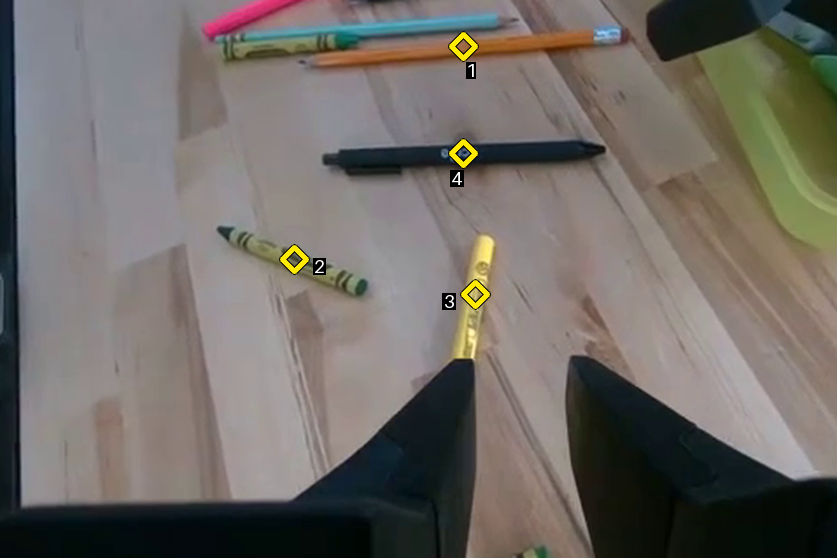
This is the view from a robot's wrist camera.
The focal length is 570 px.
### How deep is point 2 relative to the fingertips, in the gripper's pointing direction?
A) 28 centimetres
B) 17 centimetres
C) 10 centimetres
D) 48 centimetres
B

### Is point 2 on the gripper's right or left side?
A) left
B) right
A

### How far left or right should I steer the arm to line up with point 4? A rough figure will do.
left 1 centimetre

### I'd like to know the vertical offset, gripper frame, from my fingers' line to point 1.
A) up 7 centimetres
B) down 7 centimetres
A

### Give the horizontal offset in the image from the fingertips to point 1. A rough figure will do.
left 1 centimetre

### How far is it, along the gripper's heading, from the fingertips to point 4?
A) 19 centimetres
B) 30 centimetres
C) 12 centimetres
A

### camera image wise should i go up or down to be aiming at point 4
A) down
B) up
B

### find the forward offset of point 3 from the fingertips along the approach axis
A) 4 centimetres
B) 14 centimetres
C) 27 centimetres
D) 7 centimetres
B

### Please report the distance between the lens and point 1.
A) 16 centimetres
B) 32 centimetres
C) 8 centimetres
B

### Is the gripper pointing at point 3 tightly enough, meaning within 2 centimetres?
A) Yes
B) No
B

